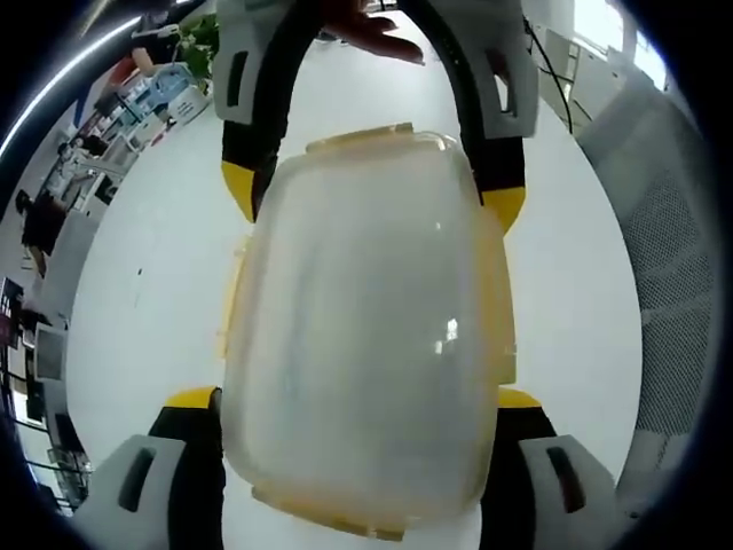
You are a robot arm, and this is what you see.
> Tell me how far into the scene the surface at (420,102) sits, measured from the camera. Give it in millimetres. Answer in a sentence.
The surface at (420,102) is at a depth of 239 mm.
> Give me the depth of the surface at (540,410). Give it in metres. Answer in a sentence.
The z-distance from the camera to the surface at (540,410) is 0.067 m.
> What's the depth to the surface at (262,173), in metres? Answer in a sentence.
From the lens, the surface at (262,173) is about 0.106 m away.
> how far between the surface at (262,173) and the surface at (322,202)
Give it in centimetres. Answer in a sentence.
The 3D distance between the surface at (262,173) and the surface at (322,202) comes to 6.2 cm.
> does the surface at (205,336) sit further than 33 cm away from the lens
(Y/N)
N
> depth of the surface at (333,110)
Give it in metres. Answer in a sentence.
In camera coordinates, the surface at (333,110) has a depth of 0.263 m.
